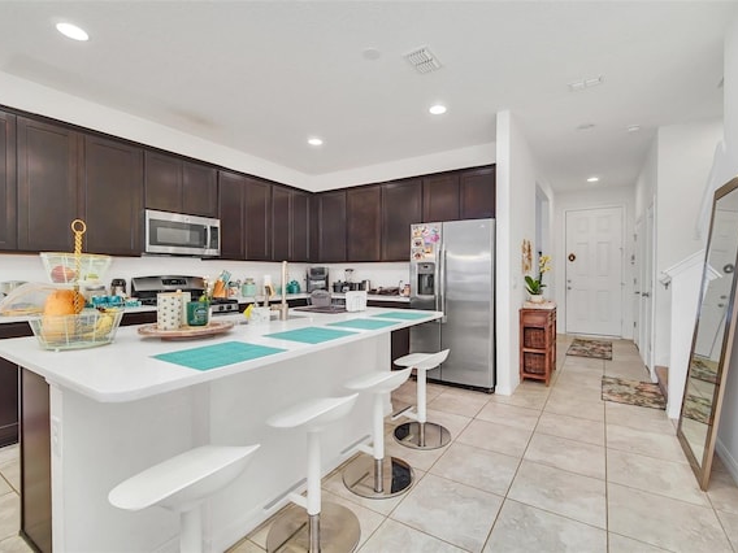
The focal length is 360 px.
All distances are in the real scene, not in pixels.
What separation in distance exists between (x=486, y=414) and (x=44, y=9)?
4112 mm

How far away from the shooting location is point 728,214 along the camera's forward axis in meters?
2.14

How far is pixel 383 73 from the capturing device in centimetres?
276

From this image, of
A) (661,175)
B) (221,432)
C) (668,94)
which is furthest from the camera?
(661,175)

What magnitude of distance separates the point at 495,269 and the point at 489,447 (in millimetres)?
1758

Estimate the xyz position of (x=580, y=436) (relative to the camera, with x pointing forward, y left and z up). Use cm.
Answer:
(260, -157, -119)

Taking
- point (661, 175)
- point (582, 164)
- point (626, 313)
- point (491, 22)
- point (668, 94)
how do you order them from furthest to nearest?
point (626, 313) > point (582, 164) > point (661, 175) > point (668, 94) > point (491, 22)

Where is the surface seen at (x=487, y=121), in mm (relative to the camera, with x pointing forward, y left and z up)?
(3627, -1228, 1598)

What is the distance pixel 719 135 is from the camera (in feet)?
11.5

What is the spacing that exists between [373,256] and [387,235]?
0.35 m

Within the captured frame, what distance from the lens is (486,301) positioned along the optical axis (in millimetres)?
3588

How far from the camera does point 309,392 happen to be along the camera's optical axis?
2040mm

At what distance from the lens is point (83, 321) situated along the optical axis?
1387 mm

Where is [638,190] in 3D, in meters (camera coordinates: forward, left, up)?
(5.41, -4.20, 1.34)

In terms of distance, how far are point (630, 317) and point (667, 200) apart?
10.2 ft

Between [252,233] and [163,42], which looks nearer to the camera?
[163,42]

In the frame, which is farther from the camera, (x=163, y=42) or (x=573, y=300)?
(x=573, y=300)

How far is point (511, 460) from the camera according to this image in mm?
2285

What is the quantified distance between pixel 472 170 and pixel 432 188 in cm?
54

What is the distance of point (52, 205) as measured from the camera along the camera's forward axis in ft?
9.54

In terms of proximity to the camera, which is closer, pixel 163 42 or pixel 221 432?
pixel 221 432

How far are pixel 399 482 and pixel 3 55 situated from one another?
3940 millimetres

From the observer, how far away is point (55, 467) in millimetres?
1260
